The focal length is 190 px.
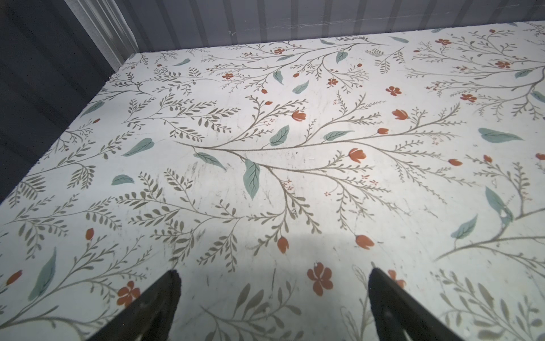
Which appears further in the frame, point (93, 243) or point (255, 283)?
point (93, 243)

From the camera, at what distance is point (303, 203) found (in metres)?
0.155

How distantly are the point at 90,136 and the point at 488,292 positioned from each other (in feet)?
1.221

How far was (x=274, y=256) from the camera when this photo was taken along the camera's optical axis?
0.134 metres

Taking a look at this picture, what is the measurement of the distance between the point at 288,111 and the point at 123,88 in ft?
0.809

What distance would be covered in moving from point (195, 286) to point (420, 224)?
16.3 centimetres

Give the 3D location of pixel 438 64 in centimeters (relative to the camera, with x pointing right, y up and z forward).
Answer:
(21.4, 12.7, 24.7)

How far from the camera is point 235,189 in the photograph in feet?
0.548

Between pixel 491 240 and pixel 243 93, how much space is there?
10.19 inches

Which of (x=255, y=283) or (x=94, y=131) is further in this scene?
(x=94, y=131)

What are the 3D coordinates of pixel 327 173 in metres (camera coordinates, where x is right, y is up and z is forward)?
(0.048, -0.003, 0.169)

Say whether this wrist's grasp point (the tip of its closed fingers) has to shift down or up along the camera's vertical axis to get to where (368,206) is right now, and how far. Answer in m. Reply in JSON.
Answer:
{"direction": "up", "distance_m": 0.025}

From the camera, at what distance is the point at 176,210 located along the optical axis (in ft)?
0.526

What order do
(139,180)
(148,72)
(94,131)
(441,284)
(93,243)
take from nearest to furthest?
(441,284), (93,243), (139,180), (94,131), (148,72)

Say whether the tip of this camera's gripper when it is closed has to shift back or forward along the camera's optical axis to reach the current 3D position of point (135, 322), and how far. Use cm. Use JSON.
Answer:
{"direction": "back", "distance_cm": 2.9}

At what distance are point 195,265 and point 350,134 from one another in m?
0.173

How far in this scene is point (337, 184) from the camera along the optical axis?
0.532 ft

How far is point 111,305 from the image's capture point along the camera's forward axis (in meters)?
0.126

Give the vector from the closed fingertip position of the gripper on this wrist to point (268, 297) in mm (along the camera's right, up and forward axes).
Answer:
(-2, -24, 27)

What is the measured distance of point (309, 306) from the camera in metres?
0.117

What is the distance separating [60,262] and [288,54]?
0.331 metres

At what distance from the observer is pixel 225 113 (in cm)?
22.7

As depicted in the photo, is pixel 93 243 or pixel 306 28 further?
pixel 306 28

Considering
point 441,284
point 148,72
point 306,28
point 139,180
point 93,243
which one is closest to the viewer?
point 441,284

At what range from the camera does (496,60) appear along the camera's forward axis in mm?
241

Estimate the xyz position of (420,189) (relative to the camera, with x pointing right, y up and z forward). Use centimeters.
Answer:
(11.8, -1.4, 15.3)

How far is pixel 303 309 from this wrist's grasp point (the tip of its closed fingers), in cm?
4.1
